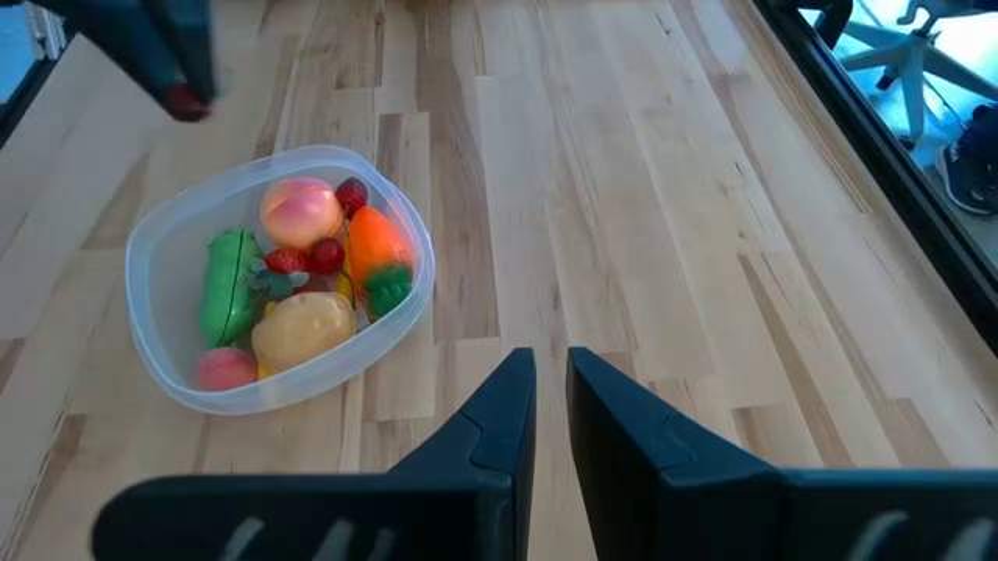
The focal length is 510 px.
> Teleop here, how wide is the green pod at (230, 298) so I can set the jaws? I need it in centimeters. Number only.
3.0
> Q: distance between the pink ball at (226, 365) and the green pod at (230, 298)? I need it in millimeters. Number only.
45
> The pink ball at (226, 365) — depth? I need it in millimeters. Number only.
287
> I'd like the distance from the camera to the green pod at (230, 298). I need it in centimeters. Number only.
31.0
